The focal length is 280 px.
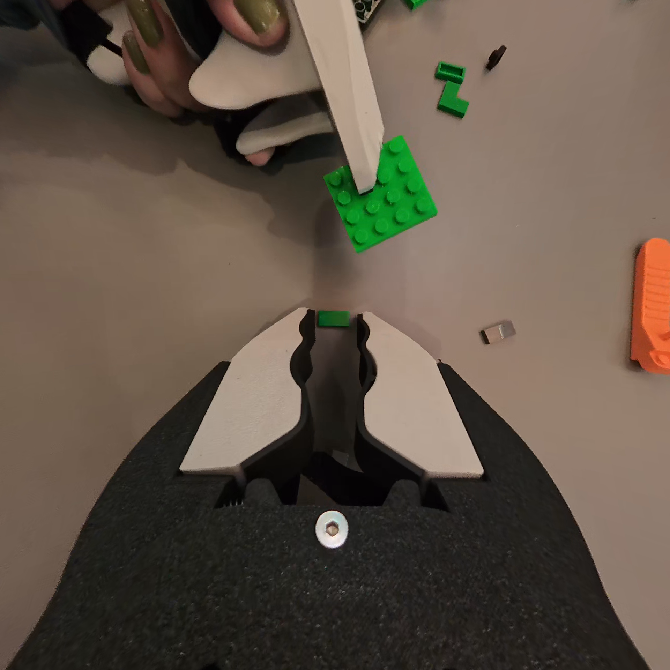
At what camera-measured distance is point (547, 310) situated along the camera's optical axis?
152mm

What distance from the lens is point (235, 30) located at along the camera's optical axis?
9.0 cm

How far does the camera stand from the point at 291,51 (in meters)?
0.094

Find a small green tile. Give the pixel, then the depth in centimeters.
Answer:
[333, 319], 14.4 centimeters

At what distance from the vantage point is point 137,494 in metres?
0.058

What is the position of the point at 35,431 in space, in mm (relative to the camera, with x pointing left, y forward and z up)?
(142, 134, -46)

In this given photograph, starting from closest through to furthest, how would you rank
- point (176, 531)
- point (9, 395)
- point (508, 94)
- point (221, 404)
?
1. point (176, 531)
2. point (221, 404)
3. point (9, 395)
4. point (508, 94)

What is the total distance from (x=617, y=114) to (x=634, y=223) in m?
0.067

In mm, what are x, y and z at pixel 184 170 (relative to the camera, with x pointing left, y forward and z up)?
(81, 150, 88)

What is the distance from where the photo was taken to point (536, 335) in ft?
0.495

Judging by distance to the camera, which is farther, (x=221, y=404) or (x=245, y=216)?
(x=245, y=216)

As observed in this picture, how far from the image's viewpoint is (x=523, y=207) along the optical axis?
0.158 metres

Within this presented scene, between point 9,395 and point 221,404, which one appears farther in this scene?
point 9,395

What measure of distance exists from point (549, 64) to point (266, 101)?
0.173 m

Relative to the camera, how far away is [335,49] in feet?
0.270

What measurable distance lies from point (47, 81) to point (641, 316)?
0.340m

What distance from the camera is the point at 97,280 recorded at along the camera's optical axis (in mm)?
142

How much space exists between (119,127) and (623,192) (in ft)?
0.928
